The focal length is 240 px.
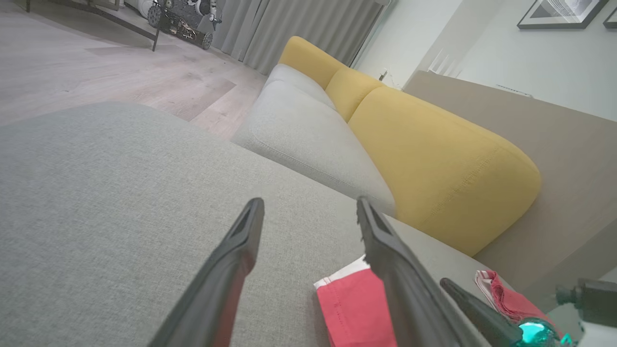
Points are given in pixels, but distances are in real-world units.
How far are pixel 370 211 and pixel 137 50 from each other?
2211 mm

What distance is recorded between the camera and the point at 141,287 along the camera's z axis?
179mm

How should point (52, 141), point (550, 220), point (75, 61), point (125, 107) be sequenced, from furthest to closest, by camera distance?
point (75, 61), point (550, 220), point (125, 107), point (52, 141)

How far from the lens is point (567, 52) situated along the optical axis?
1.071 metres

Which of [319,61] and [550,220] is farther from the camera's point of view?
[319,61]

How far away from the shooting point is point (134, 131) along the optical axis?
332 mm

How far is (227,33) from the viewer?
10.609ft

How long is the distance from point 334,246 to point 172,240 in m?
0.201

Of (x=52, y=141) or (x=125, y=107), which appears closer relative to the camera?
(x=52, y=141)

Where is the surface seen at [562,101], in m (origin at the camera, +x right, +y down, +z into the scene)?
(1.172, -0.382, 1.021)

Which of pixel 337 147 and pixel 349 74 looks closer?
pixel 337 147

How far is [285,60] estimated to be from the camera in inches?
107.61

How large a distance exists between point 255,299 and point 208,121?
130.2cm

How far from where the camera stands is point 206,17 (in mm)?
2732

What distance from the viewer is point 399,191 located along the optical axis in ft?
2.866

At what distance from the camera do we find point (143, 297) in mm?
175

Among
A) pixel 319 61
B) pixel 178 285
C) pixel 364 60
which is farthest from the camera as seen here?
pixel 364 60

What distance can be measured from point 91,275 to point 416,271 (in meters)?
0.222

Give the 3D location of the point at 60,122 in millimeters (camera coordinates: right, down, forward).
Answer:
(-314, -78, 282)

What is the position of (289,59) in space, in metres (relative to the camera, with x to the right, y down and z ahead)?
(-0.221, -1.448, 2.717)

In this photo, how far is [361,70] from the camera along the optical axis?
2.976 m

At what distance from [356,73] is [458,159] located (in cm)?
156.6

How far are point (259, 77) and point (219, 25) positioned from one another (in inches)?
36.62
